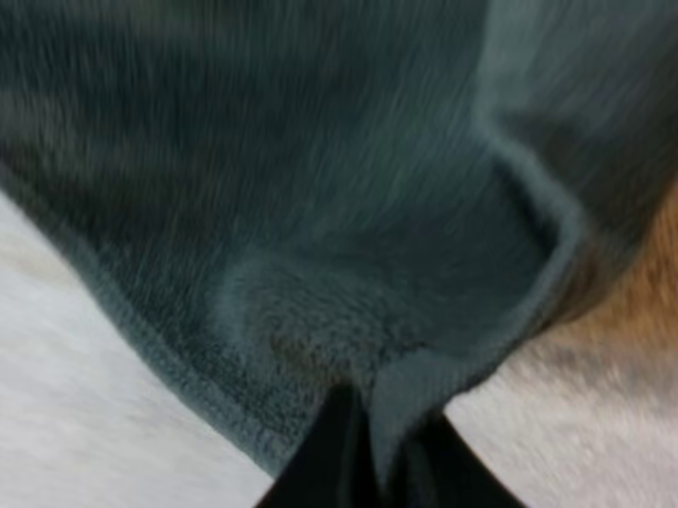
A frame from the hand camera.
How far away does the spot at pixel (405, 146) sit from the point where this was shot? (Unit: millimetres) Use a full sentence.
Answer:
The spot at pixel (405, 146) appears at a camera distance of 148 mm.
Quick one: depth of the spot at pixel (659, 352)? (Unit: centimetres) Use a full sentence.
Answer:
Relative to the camera, the spot at pixel (659, 352) sits at a depth of 20 cm.
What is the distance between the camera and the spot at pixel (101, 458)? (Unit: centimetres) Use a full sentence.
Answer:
Seen from the camera, the spot at pixel (101, 458) lies at a depth of 27 cm.
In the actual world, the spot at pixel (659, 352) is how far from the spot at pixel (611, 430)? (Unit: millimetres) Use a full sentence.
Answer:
The spot at pixel (659, 352) and the spot at pixel (611, 430) are 30 mm apart.
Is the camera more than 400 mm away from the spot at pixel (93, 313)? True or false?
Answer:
false
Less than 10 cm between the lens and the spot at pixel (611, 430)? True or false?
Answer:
false
